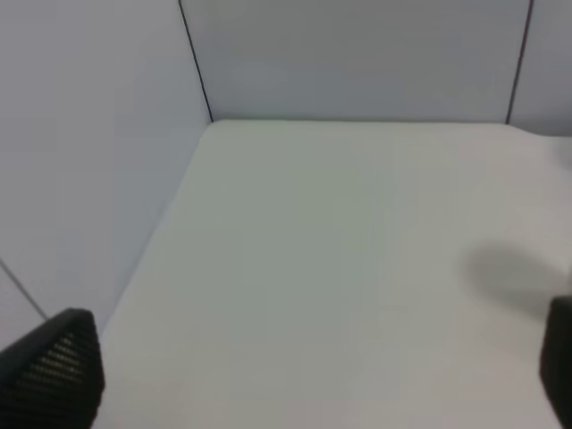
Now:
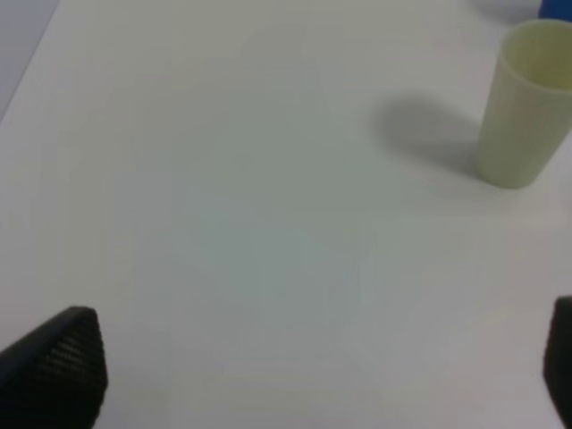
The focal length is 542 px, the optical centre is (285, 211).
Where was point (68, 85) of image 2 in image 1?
[199, 233]
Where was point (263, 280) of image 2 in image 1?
out of view
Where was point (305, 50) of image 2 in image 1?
[402, 203]
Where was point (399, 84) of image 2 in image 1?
[492, 239]
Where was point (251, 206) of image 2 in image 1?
[355, 356]
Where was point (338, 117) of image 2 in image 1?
[434, 271]
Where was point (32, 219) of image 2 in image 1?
[169, 358]
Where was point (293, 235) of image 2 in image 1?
[395, 389]
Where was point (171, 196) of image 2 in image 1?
[284, 342]
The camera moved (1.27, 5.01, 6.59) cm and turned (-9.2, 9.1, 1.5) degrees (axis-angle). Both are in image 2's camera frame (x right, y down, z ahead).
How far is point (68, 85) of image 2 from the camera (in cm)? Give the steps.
Match in image 1: (199, 233)
Lens distortion: small
Without the rotation = (199, 233) rotated by (9.2, -9.1, -1.5) degrees = (106, 148)
Disparity in y = 148 − 85 = 63 px
Pixels from centre = 148 − 211 = -63 px
Depth = (focal length × move down − pixels from centre × move ahead) ÷ disparity = (542 × 5.01 − (-63) × 6.59) ÷ 63 = (2715.42 − (-415.17)) ÷ 63 = 3130.59 ÷ 63 = 49.7 cm
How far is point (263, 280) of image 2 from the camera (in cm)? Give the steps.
Match in image 1: out of view, so can't triangulate
Depth ≈ 36.3 cm
